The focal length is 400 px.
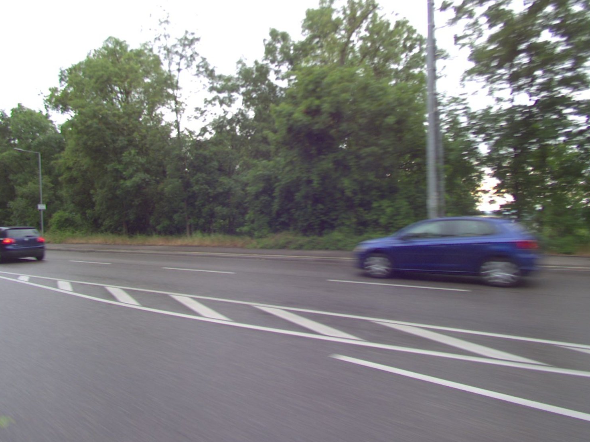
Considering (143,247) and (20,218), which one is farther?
(20,218)

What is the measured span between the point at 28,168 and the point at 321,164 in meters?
41.0

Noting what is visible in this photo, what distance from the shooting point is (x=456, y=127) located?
45.6 feet

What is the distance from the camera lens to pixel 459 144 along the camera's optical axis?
15616 millimetres

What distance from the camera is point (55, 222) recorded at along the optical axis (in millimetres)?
33434

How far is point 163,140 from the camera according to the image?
26.7m

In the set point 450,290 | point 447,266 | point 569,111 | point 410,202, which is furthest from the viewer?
point 410,202

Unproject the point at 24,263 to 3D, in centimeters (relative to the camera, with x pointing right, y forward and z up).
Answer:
(-1128, 1602, -172)

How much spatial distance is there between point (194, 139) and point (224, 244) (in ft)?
29.0

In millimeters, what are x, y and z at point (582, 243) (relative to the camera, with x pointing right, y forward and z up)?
(5269, 7721, -391)

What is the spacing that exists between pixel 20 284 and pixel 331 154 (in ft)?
47.8

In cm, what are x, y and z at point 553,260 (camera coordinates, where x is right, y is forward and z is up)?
(482, 785, -72)

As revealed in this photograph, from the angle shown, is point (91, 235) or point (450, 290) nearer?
point (450, 290)

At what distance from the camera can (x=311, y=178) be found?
56.5 feet

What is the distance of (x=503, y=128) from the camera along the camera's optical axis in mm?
14905

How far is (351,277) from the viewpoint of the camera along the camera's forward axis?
993 centimetres

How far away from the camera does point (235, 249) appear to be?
62.7 feet

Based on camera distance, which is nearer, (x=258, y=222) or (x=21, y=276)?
(x=21, y=276)

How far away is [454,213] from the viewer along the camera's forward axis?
17.1m

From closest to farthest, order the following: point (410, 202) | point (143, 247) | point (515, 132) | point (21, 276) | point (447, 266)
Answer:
1. point (447, 266)
2. point (21, 276)
3. point (515, 132)
4. point (410, 202)
5. point (143, 247)

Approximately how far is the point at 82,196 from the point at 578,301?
3435 cm

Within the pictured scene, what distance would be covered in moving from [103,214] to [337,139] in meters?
20.6

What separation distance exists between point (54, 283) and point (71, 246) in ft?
66.5
